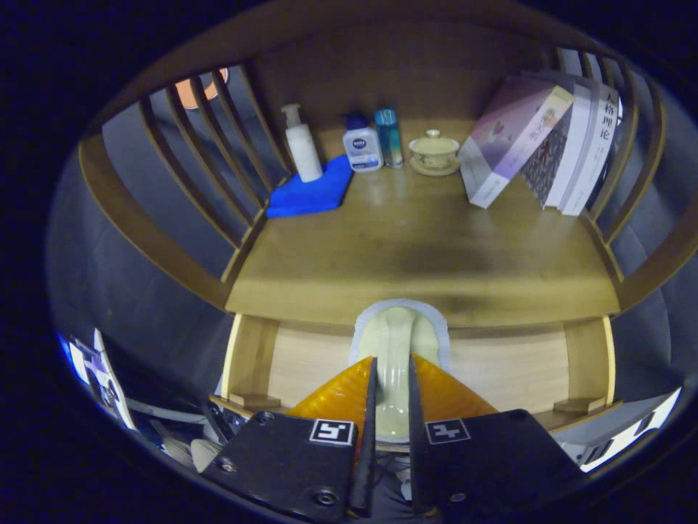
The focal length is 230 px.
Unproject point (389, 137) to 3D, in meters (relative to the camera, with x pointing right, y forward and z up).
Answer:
(0.058, 0.347, 0.247)

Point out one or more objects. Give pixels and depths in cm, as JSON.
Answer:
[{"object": "lid", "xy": [434, 143], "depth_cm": 31.4}, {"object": "blue cap", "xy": [354, 121], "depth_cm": 32.3}, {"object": "white pump bottle", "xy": [304, 145], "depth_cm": 36.8}, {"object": "thin blue-green bottle", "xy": [389, 136], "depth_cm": 34.4}, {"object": "open drawer", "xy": [505, 367], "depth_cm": 25.0}, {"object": "blue cloth", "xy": [309, 193], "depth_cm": 37.6}]

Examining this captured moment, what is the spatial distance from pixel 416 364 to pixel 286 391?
1.052 ft

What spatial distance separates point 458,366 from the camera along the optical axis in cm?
27.8

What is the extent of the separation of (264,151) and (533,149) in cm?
44.0

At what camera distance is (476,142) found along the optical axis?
0.949 feet

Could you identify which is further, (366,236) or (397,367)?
(366,236)

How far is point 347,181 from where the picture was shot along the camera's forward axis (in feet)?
1.314

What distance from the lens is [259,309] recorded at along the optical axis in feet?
0.950

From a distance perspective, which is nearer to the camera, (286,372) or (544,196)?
(544,196)

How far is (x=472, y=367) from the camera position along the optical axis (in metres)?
0.269

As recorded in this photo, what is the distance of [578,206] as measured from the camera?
20.8 centimetres

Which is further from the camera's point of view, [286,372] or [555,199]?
[286,372]

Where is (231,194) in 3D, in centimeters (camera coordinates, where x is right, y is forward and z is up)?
(-18.9, 31.8, 11.8)

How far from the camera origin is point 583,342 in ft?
0.590

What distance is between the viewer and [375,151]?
37.0 centimetres

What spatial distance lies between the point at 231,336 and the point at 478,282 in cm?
33.3

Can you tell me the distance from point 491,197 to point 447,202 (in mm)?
68
